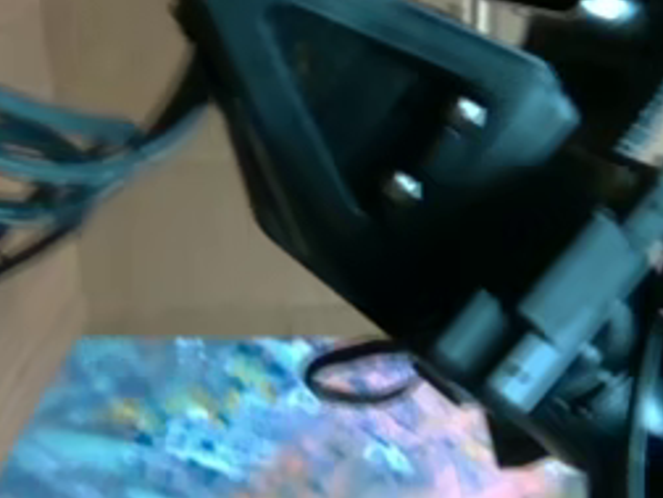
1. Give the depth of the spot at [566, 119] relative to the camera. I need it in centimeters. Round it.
Somewhere near 20 cm.
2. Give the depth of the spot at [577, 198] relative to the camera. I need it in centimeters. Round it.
Somewhere near 20 cm.
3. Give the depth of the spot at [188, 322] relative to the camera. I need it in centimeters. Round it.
Somewhere near 99 cm.
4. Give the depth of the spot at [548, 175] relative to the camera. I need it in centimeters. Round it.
Somewhere near 20 cm.
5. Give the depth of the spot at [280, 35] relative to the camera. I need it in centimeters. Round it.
Somewhere near 17 cm.
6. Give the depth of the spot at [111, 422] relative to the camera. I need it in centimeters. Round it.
Somewhere near 106 cm.
